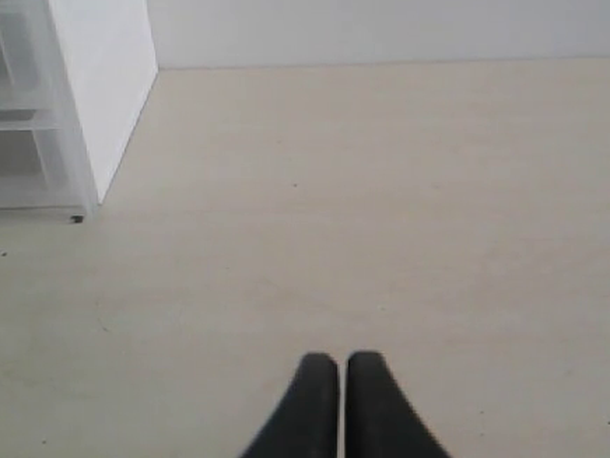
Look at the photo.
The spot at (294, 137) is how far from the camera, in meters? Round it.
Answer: I'd estimate 0.56m.
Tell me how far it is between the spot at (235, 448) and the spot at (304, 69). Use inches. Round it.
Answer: I get 17in.
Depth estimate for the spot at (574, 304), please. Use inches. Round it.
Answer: Roughly 15in.
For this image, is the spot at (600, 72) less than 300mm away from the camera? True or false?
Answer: false
